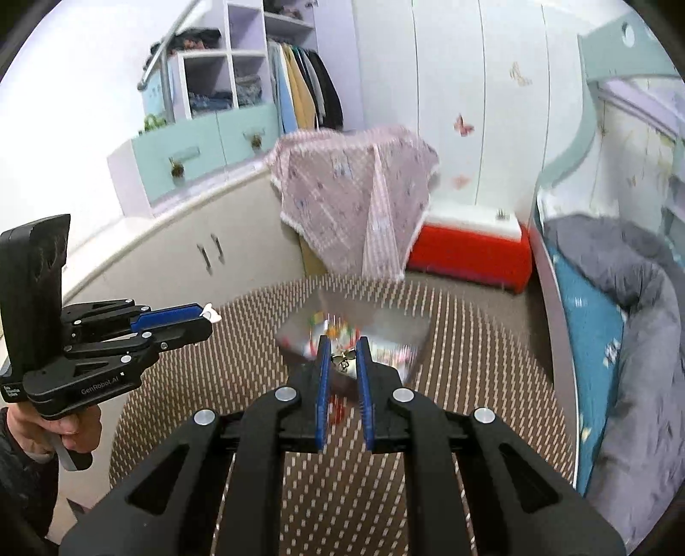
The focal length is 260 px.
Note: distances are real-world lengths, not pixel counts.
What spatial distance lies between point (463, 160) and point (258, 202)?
3.826 ft

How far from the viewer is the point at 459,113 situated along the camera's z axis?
1168 millimetres

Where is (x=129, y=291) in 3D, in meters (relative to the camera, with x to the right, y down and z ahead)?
(-0.613, 0.034, 0.583)

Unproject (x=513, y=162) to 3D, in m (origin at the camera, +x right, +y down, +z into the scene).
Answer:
(0.991, -0.673, 1.181)

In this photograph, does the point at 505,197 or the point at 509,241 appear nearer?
the point at 509,241

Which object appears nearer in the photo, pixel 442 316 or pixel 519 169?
pixel 442 316

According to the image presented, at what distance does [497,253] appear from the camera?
1209mm

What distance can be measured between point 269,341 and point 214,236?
66.2 cm

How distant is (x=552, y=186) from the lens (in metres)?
1.093

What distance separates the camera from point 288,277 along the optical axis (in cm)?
131.6

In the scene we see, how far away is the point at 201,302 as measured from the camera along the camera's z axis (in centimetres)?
85.3

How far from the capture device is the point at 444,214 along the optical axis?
4.418 ft

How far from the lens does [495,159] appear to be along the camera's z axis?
1226 millimetres

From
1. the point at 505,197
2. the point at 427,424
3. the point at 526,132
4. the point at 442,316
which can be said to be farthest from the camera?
the point at 505,197

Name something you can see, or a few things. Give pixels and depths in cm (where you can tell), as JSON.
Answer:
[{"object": "pink cloth", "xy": [355, 200], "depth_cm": 99.4}, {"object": "small gold charm", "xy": [343, 358]}, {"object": "cream cabinet", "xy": [180, 252], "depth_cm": 73.4}, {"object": "grey quilt", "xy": [633, 308]}, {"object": "red box", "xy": [469, 252], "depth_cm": 129.0}]

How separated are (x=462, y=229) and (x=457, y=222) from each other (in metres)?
0.044

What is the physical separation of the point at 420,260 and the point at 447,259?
157 millimetres

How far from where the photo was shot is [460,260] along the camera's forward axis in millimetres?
1337
